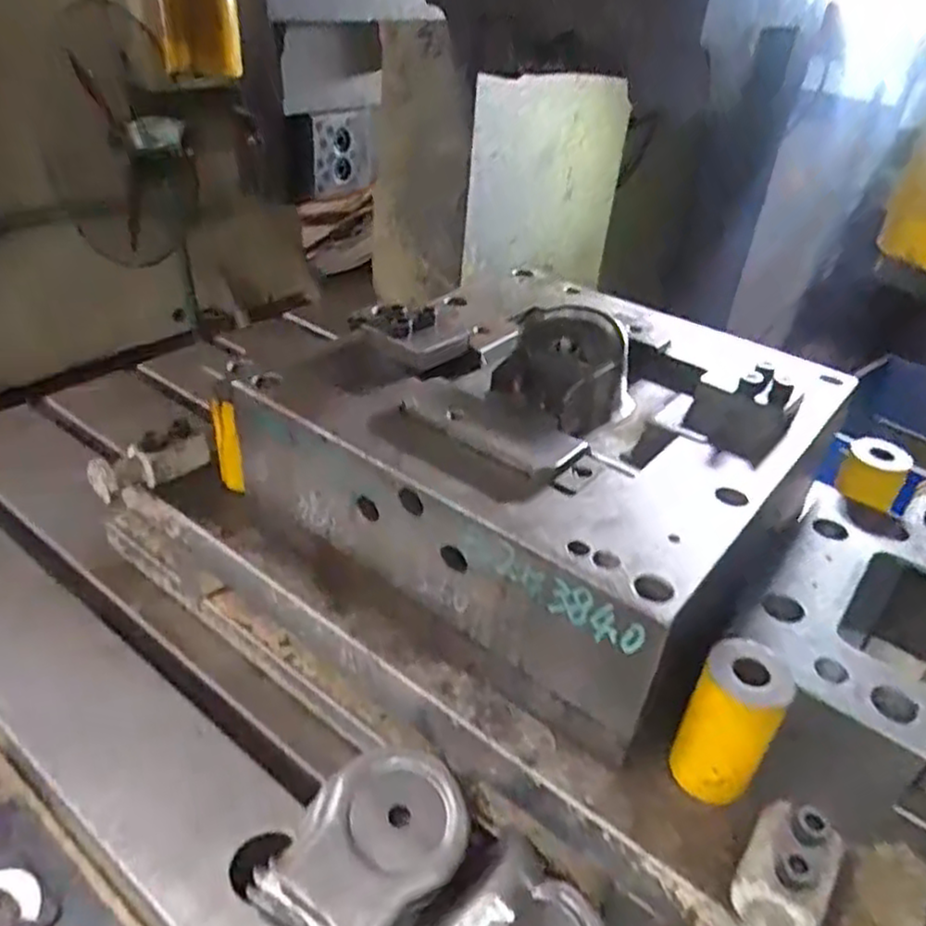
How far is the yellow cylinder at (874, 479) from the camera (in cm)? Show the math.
Opposite edges: (888, 441), (859, 504)
Real span ≈ 5.9 cm
Span in pixels = √((888 − 859)² + (504 − 441)²) = 69 px
Focal length ≈ 740 px
Distance = focal length × real span / span in pixels = 740 × 5.9 / 69 = 63.3 cm
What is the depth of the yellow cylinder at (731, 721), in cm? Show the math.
Opposite edges: (764, 645), (692, 797)
Real span ≈ 10.4 cm
Span in pixels = √((764 − 692)² + (797 − 645)²) = 168 px
Distance = focal length × real span / span in pixels = 740 × 10.4 / 168 = 45.8 cm
